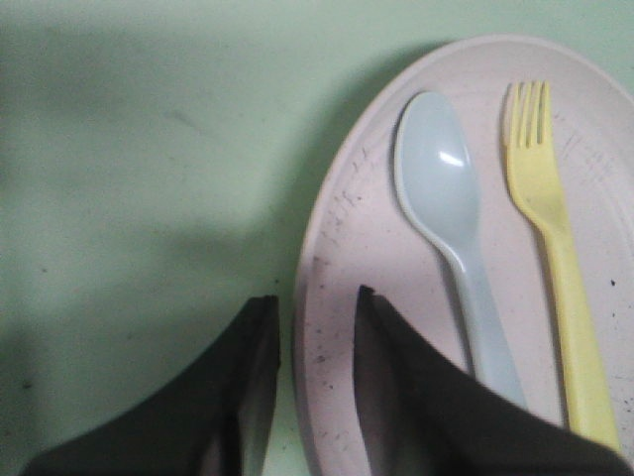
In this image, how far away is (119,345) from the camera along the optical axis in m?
0.13

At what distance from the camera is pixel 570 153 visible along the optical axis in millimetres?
211

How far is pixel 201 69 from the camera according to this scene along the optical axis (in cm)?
14.5

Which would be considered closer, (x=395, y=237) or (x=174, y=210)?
(x=174, y=210)

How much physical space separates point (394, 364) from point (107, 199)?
0.283 ft

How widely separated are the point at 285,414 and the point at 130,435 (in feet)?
0.29

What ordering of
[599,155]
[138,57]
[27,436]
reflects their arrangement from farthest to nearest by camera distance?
[599,155] → [138,57] → [27,436]

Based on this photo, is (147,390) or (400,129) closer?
(147,390)

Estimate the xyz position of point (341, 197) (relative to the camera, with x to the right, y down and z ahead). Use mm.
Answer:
(7, -6, 150)

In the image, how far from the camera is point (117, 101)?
0.13 metres

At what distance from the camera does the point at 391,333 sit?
97 millimetres

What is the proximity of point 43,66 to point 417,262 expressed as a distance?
4.96 inches

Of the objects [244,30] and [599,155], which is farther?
[599,155]

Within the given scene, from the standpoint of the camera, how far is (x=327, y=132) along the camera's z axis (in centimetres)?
16.1

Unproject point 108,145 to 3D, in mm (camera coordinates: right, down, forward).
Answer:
(-56, -19, 131)

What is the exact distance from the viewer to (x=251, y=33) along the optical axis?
153 mm

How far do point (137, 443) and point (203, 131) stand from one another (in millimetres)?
98

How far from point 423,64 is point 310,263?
0.07 m

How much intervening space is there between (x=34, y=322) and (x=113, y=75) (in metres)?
0.07

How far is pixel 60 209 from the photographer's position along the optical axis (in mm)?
124

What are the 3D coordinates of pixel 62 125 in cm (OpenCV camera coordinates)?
(-6.6, -2.3, 12.6)

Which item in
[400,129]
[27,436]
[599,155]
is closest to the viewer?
[27,436]

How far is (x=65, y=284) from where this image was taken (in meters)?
0.12
